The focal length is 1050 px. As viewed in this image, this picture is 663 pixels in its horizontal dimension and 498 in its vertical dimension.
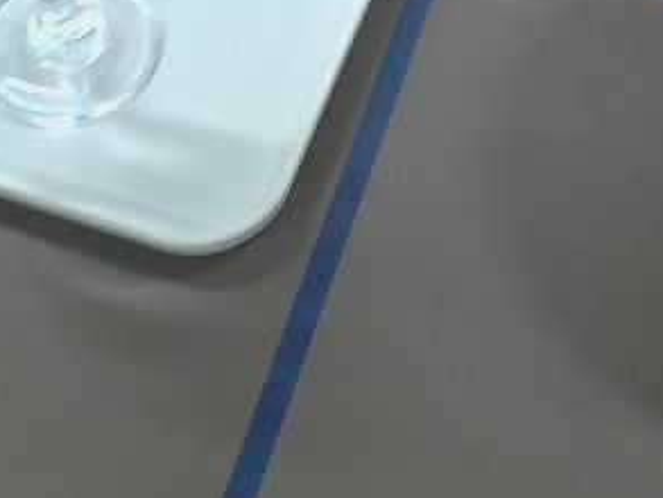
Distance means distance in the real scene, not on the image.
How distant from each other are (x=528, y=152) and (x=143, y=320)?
0.485ft

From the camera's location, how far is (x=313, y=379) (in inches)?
13.47

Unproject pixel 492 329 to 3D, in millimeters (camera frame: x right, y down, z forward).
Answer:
(53, 27, 351)

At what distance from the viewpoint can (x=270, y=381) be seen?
342 millimetres

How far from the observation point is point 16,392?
340 mm

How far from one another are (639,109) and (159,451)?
0.685ft

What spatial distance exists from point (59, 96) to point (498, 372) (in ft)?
0.621

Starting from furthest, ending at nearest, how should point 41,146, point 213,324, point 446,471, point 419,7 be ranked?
point 419,7 > point 41,146 > point 213,324 > point 446,471

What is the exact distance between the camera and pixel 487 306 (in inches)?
13.96

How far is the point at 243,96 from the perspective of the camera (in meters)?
0.391

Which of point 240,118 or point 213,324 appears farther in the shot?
point 240,118

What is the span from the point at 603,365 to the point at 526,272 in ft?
0.131

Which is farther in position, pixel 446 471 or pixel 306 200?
pixel 306 200

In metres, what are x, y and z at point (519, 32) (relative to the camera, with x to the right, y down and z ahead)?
(0.070, -0.080, 0.407)

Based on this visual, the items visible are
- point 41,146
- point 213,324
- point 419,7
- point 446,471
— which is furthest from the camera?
point 419,7

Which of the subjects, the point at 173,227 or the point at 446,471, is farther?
the point at 173,227

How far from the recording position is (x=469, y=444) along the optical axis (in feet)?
1.092

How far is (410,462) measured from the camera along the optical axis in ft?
1.082

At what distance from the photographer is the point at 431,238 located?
36.6 cm

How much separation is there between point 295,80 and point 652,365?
16.1 centimetres

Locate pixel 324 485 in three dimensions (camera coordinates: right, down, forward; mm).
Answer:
(-2, 74, 326)

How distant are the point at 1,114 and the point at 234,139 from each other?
8.9 centimetres

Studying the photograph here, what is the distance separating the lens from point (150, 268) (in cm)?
36.1
